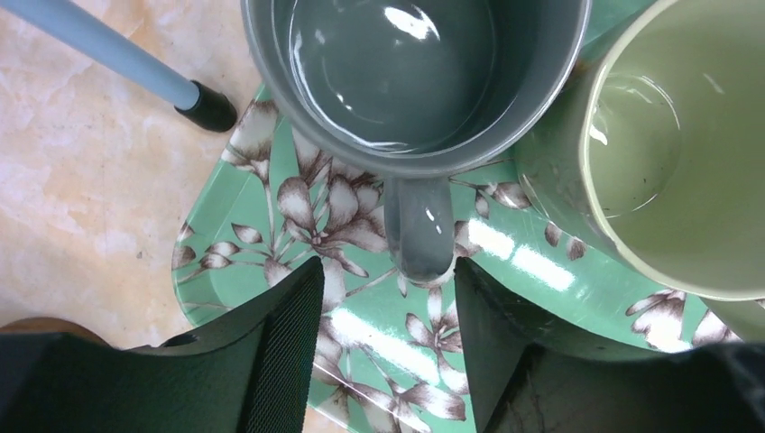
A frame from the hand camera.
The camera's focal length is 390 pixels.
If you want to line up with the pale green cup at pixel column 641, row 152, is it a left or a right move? right
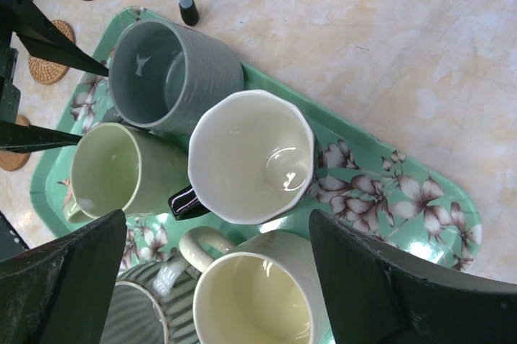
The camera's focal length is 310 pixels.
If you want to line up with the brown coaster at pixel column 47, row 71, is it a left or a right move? left
